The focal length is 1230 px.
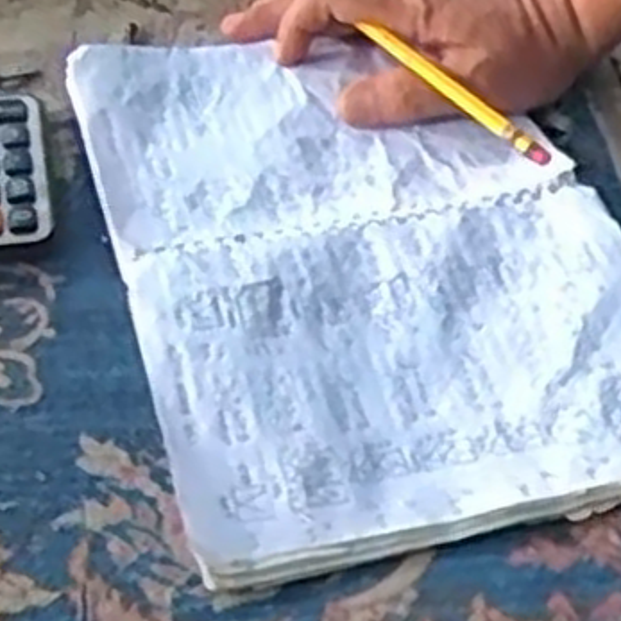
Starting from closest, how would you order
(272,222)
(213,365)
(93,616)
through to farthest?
(93,616) → (213,365) → (272,222)

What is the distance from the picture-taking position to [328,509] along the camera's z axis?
0.425 metres

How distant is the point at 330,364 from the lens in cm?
46.5

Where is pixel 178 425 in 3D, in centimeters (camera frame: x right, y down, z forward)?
(-4.8, 4.1, 44.2)

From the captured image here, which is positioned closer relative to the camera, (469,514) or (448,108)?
(469,514)

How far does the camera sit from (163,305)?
47.2 cm

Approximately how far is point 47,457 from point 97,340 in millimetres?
59

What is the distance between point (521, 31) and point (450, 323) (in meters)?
0.164

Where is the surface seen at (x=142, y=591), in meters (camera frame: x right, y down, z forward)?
(-0.056, 0.094, 0.406)

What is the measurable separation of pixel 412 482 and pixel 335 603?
54 millimetres

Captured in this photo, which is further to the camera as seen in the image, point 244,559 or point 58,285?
point 58,285

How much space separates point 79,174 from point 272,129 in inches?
3.58

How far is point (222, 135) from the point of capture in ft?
1.860

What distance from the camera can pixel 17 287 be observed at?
497 millimetres

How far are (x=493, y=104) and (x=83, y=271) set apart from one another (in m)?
0.201

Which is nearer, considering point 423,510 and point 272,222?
point 423,510

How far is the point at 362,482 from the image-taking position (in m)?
0.433

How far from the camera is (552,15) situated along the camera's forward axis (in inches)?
22.74

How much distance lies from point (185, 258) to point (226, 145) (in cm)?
9.4

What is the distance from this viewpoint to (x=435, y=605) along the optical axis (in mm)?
408

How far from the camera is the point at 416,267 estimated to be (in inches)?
19.70

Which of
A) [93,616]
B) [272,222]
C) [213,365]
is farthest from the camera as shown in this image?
[272,222]

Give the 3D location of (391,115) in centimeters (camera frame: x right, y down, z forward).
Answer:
(3.7, -8.9, 57.0)
